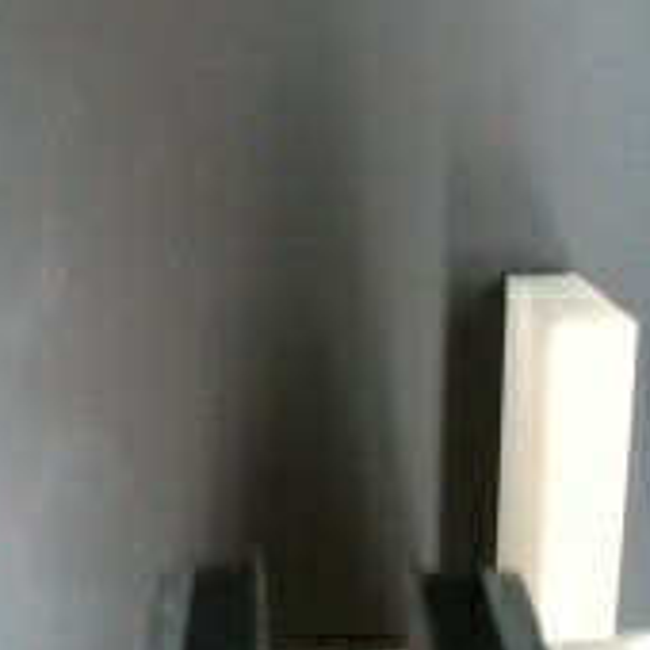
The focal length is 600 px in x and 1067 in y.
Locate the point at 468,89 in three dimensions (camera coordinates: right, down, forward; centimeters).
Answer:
(4.0, -3.7, 17.0)

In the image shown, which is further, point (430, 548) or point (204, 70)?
point (430, 548)

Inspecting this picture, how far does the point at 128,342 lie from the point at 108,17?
51mm

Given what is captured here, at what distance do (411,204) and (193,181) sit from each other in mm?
62

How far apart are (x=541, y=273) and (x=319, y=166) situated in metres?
0.067

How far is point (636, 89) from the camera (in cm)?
17.4

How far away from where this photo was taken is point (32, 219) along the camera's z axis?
163mm

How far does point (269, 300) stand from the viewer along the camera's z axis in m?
0.173

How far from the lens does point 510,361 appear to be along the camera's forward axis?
17.8 cm

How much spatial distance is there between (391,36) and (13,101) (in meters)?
0.103

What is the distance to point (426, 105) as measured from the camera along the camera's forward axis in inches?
6.66

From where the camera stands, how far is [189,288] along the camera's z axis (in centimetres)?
17.0

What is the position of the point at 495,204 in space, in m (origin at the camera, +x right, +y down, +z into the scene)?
(0.049, -0.019, 0.175)

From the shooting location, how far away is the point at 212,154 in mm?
165

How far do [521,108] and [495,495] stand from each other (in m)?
0.066

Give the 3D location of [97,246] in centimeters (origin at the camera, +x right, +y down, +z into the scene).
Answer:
(-6.4, -1.2, 16.6)

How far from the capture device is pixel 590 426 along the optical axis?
156 millimetres

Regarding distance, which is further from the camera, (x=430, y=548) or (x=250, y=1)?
(x=430, y=548)

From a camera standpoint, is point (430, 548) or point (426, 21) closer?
point (426, 21)

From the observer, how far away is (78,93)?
0.159 m

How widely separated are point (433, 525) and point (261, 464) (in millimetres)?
54
